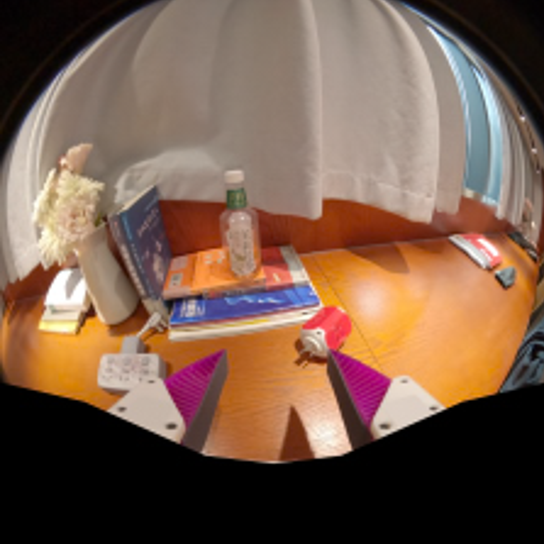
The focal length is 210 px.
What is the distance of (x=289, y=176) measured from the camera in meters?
0.339

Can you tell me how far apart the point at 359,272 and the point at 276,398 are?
1.192 feet

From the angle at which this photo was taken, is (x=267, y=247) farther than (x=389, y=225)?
No

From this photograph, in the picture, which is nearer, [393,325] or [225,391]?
[225,391]

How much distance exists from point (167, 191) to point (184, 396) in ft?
1.408

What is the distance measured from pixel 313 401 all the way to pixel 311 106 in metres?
0.442

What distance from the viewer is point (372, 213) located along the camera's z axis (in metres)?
0.549

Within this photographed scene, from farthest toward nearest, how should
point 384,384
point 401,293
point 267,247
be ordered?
point 267,247 > point 401,293 > point 384,384

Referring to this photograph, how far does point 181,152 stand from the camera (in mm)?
381

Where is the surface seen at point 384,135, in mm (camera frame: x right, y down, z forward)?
(245, -298, 344)

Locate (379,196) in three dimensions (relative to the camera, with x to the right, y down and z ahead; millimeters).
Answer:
(246, -173, 423)

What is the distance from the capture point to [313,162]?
0.303 m

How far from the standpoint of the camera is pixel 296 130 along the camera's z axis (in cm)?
28.3

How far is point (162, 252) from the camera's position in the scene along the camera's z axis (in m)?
0.418

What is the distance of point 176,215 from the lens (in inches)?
17.55

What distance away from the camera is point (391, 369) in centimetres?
28.7

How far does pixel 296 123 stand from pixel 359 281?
36.6cm

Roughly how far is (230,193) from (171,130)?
0.232m

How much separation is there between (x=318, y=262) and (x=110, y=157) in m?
0.593

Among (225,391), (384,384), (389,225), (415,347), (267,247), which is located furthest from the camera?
(389,225)

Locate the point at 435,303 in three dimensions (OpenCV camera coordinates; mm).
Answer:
(388, 77, 391)

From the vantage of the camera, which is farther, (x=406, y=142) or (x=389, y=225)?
(x=389, y=225)

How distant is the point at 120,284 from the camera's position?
37.6cm
